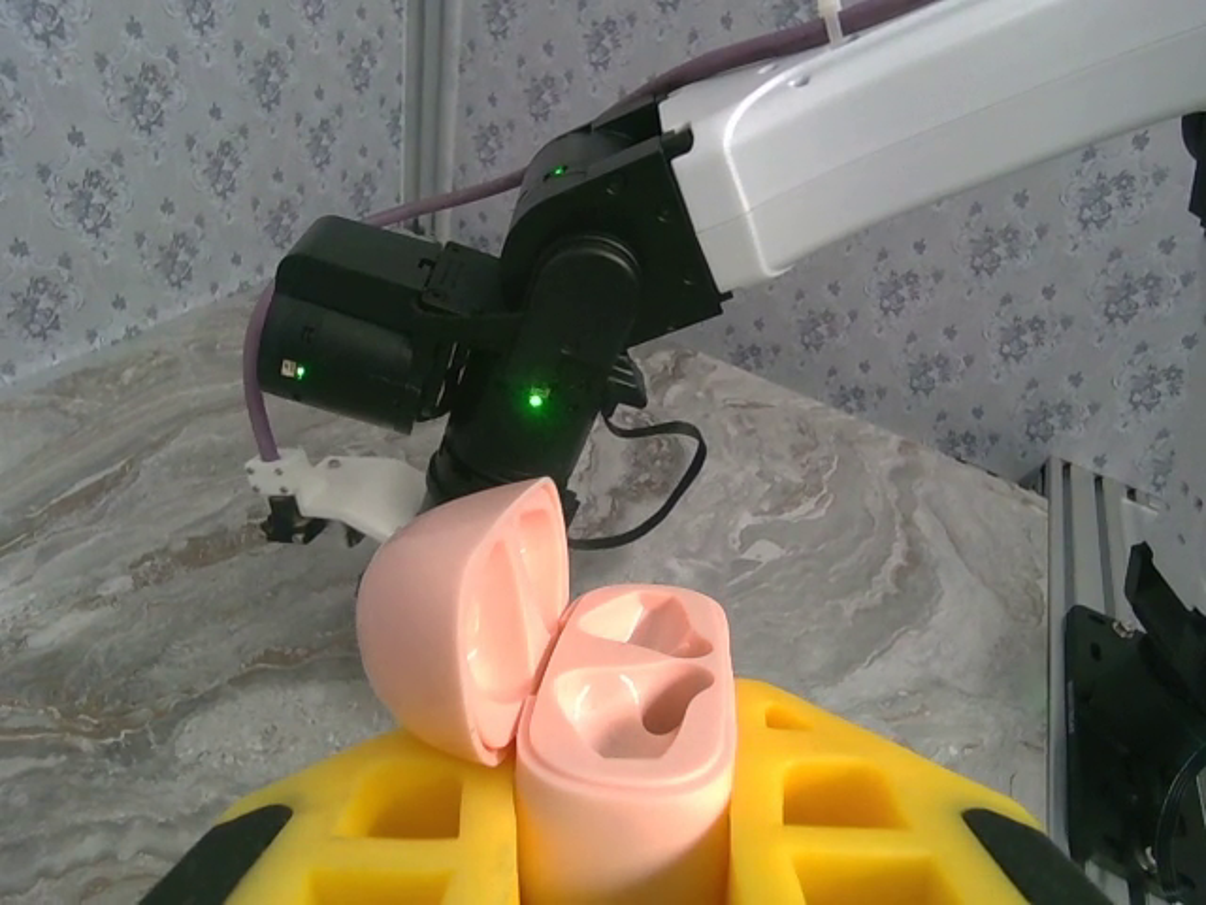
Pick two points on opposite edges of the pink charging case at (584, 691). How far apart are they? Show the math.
True size ≈ 3.5 cm
Opposite edges: (379, 697), (733, 688)
Size in pixels = sqrt((733 - 379)^2 + (697 - 688)^2) = 354 px
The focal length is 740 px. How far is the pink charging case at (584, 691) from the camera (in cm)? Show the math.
Distance = focal length * true size / size in pixels = 740 * 3.5 / 354 = 7.3 cm
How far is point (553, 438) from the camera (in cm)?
28.6
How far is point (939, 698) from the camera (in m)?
0.457
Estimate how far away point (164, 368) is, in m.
0.563
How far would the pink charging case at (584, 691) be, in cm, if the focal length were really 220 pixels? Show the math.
Distance = focal length * true size / size in pixels = 220 * 3.5 / 354 = 2.2 cm
